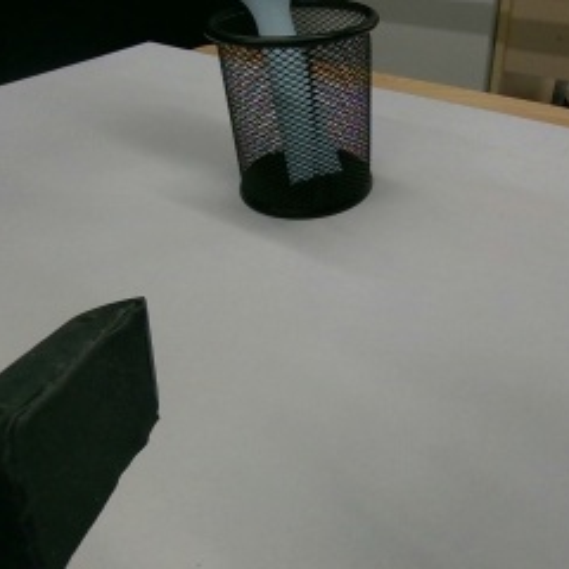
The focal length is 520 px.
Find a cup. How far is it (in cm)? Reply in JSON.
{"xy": [302, 107], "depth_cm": 25.8}
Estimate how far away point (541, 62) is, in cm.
135.2
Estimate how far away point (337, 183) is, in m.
0.290
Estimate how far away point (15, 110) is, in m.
0.457
